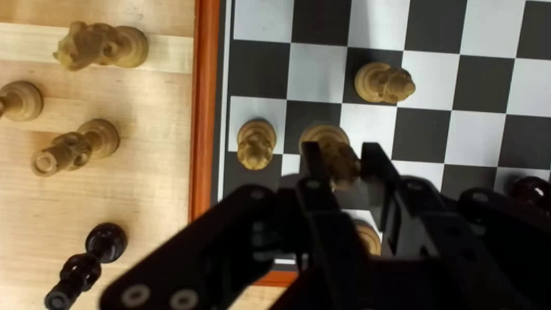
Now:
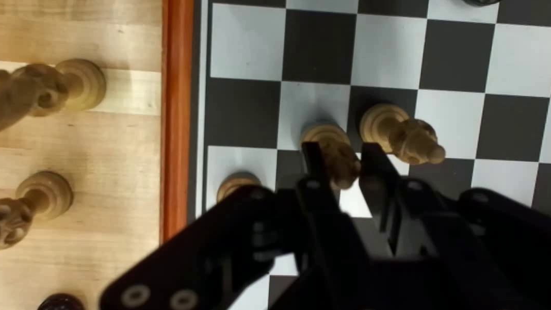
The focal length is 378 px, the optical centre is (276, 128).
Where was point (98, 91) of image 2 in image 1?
[142, 52]
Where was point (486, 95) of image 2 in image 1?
[461, 56]
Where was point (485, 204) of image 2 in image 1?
on the gripper
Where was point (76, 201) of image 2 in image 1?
[122, 145]
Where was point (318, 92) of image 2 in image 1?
[321, 52]
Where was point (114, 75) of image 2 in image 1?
[154, 40]
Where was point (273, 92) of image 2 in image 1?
[284, 52]
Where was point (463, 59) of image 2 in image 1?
[441, 25]
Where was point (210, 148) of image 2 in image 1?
[232, 98]
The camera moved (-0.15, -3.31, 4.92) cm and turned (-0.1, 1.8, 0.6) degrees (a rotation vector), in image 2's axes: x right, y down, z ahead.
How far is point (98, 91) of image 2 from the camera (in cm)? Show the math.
In image 1: (142, 52)
Lens distortion: small
With the camera's turn undone = (142, 52) rotated by (0.1, -1.8, -0.6) degrees = (128, 52)
Parallax in y = 52 - 91 = -39 px
Pixels from centre = 52 - 128 = -76 px
Depth = (focal length × move down - pixels from centre × move ahead) / parallax = (378 × (-3.31) - (-76) × 4.92) / (-39) = (-1251.18 - (-373.92)) / (-39) = -877.26 / (-39) = 22.5 cm
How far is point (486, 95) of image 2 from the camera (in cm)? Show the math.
In image 1: (461, 56)
Lens distortion: small
With the camera's turn undone = (461, 56) rotated by (0.1, -1.8, -0.6) degrees = (446, 55)
Parallax in x = 446 - 486 = -40 px
Pixels from centre = 446 - 276 = 170 px
Depth = (focal length × move right - pixels from centre × move ahead) / parallax = (378 × (-0.15) - 170 × 4.92) / (-40) = (-56.7 - 836.4) / (-40) = -893.1 / (-40) = 22.3 cm
